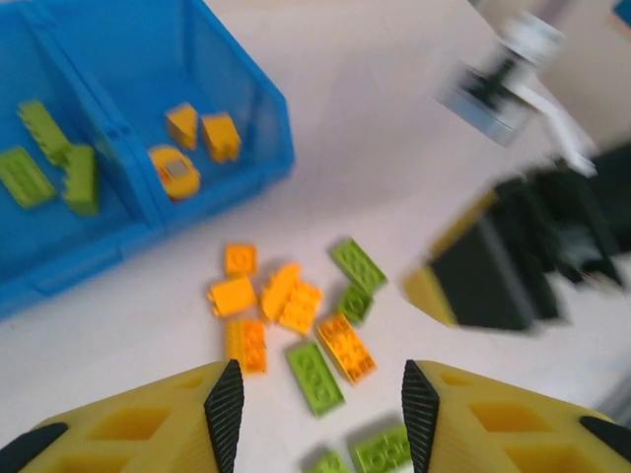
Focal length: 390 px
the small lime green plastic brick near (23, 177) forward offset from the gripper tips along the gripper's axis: 11.3in
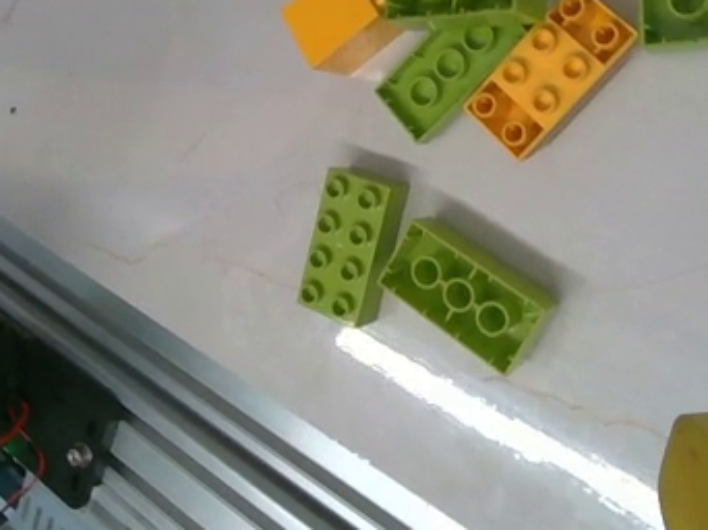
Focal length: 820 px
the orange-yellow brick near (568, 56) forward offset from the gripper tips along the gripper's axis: 8.4in
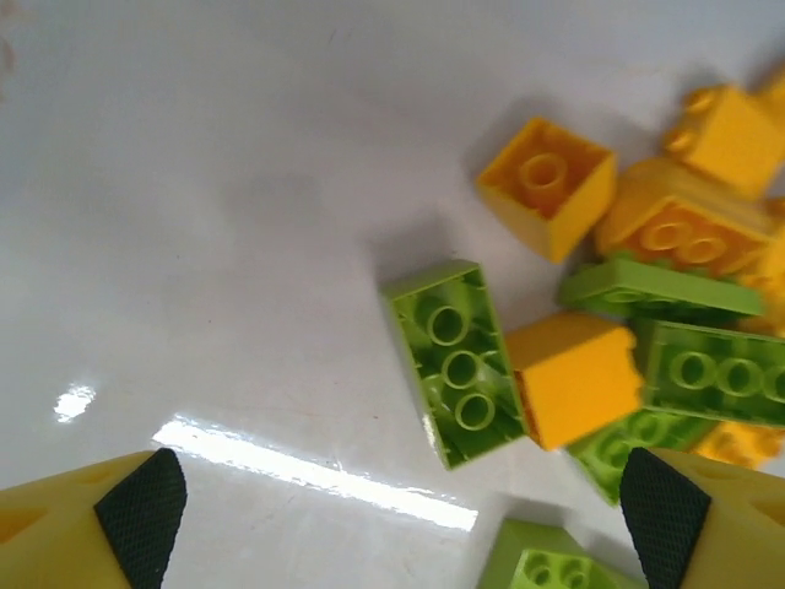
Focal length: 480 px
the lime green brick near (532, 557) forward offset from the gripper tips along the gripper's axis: 2.0in
